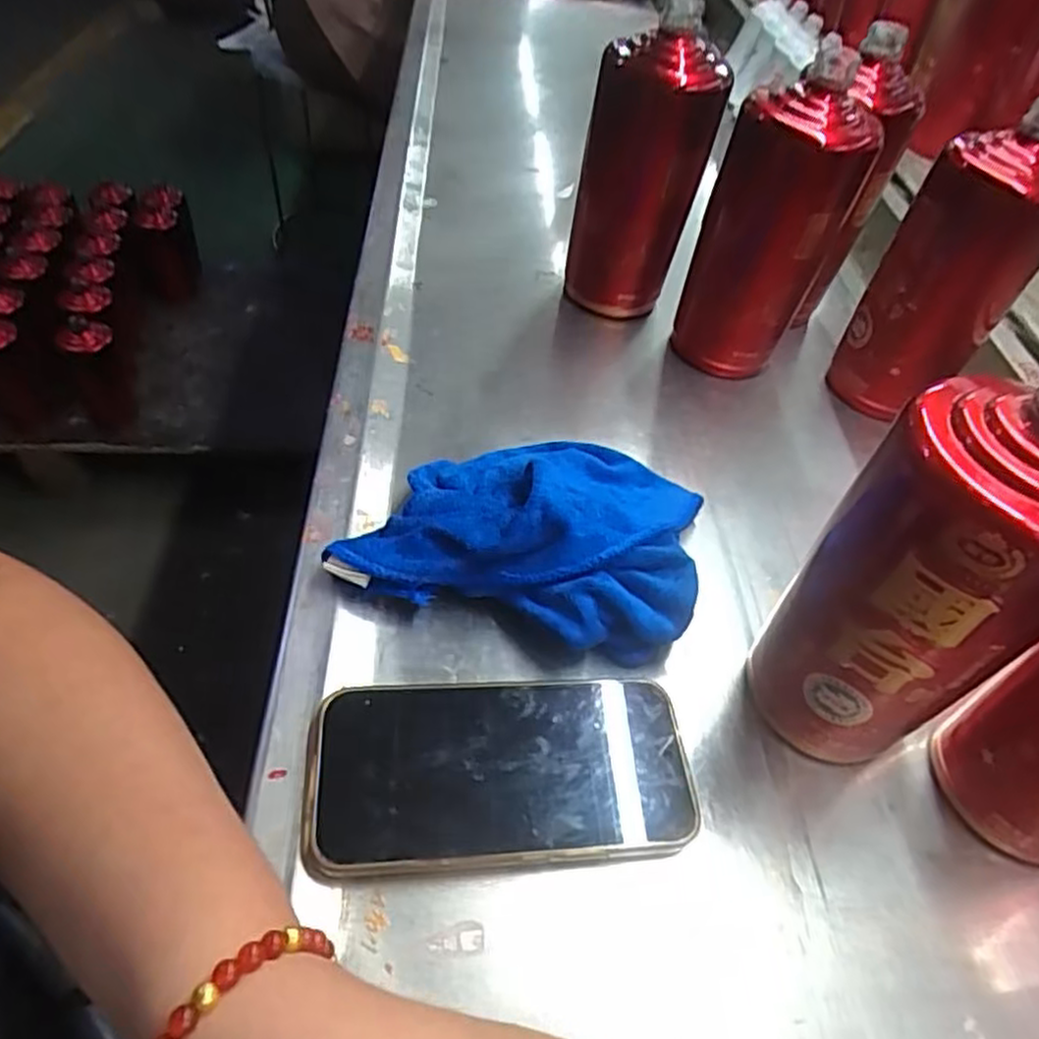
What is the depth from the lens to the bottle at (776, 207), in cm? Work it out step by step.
Opposite edges: (843, 43), (711, 376)
Actual size across the line of sight ≈ 24.5 cm
Apparent size = √((843 - 711)² + (376 - 43)²) = 358 px
Focal length ≈ 730 px
Depth = focal length · actual size / apparent size = 730 · 24.5 / 358 = 50.0 cm
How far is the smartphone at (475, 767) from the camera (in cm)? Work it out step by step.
Opposite edges: (305, 784), (691, 772)
Actual size across the line of sight ≈ 16.5 cm
Apparent size = √((691 - 305)² + (784 - 772)²) = 386 px
Depth = focal length · actual size / apparent size = 730 · 16.5 / 386 = 31.2 cm
